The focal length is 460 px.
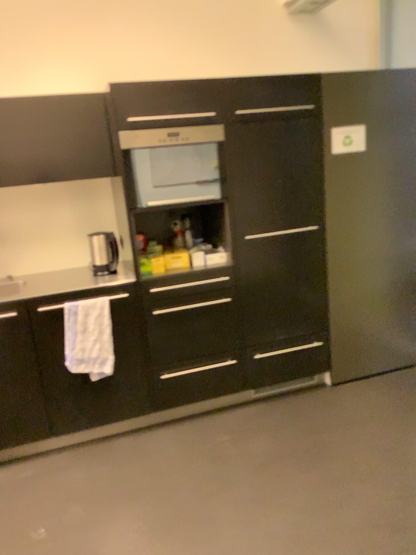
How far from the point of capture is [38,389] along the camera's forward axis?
7.96 ft

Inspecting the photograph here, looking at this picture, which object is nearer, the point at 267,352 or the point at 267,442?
the point at 267,442

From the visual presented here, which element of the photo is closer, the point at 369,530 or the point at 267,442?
the point at 369,530

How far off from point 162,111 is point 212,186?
0.46m

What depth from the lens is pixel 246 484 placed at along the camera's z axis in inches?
84.5

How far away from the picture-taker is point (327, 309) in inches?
111

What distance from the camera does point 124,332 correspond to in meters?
2.49

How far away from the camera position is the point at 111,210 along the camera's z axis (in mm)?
2950

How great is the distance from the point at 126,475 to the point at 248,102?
198 centimetres

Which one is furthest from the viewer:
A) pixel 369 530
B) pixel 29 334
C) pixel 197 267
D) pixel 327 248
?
pixel 327 248

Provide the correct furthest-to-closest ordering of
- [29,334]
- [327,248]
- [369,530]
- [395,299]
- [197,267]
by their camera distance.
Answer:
[395,299]
[327,248]
[197,267]
[29,334]
[369,530]

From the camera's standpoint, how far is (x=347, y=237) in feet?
9.06

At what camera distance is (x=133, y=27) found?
274 cm

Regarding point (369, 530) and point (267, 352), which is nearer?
point (369, 530)

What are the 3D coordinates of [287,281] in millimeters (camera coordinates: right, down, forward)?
(465, 22, 2708)

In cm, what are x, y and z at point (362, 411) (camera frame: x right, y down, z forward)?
(88, 76, 264)

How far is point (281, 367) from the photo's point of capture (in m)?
2.83

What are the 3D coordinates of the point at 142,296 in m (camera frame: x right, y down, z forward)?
(-0.35, 0.10, 2.48)

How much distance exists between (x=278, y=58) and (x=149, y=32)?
0.86 metres

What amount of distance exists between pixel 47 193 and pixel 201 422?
5.40ft

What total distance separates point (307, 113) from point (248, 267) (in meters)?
0.90

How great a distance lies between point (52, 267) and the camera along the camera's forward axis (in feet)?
9.48

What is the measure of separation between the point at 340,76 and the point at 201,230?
1163mm
